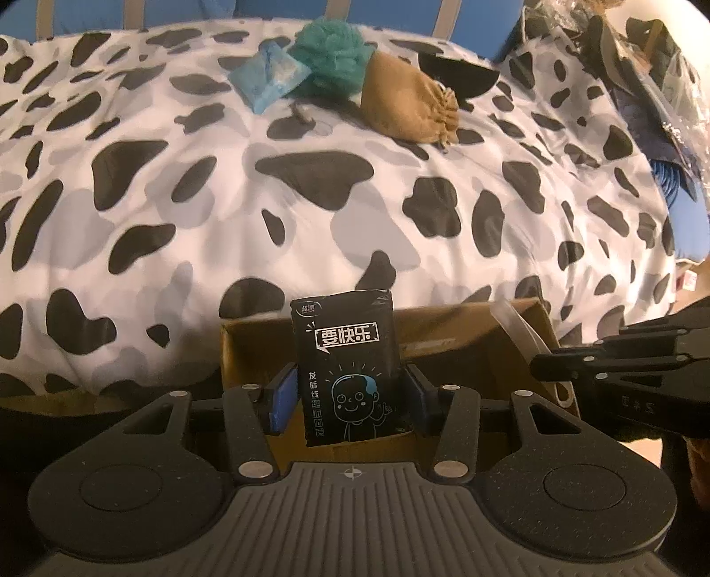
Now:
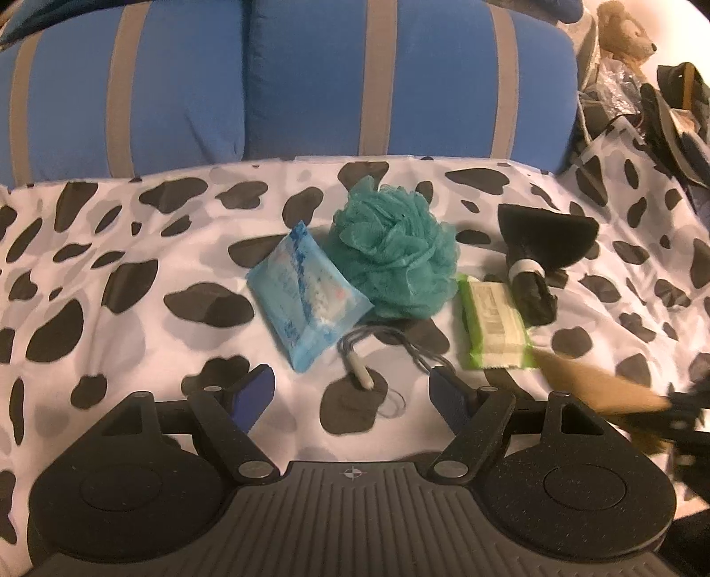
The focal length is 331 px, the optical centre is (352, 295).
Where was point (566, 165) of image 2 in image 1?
[503, 57]
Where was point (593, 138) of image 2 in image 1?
[529, 39]
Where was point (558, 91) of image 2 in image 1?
out of view
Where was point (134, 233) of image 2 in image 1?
[142, 60]
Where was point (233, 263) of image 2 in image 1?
[220, 67]
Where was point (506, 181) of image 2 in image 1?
[441, 52]
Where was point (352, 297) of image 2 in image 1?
[299, 67]
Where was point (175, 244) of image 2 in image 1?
[179, 56]
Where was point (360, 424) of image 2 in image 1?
[293, 135]
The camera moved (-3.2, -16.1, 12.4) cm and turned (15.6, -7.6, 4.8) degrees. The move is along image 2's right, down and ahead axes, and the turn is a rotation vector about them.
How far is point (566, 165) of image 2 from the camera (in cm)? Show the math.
Match in image 1: (503, 57)
Lens distortion: too large to triangulate
Depth ≈ 50.5 cm
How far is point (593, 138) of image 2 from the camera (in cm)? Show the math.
Match in image 1: (529, 39)
Lens distortion: too large to triangulate
Depth ≈ 44.6 cm
